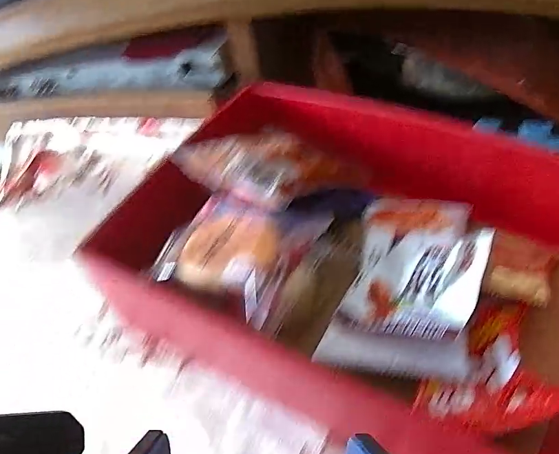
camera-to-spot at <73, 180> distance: 454 millimetres
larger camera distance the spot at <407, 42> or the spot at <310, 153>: The spot at <407, 42>
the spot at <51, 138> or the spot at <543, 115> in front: The spot at <543, 115>
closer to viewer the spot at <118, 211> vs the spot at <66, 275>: The spot at <118, 211>
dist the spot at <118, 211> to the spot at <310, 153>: 133 millimetres
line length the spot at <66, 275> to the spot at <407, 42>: 344 millimetres
